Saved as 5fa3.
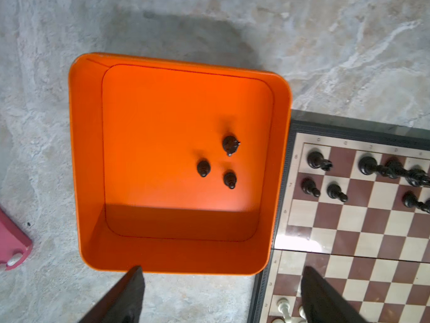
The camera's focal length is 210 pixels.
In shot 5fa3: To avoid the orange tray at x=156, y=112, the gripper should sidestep right.
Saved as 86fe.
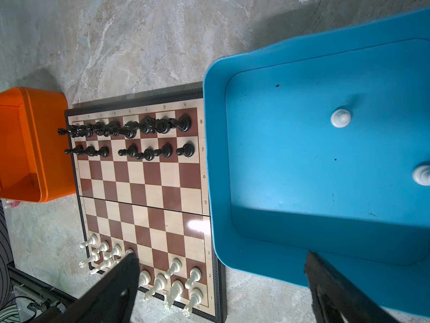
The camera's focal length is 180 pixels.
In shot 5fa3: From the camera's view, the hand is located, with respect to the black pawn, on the left.
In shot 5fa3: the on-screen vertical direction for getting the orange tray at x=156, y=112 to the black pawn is down
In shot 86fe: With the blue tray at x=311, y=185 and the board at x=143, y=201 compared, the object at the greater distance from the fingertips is the board.
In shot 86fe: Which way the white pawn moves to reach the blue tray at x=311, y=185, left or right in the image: right.
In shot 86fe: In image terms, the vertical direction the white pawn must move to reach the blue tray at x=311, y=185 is up.
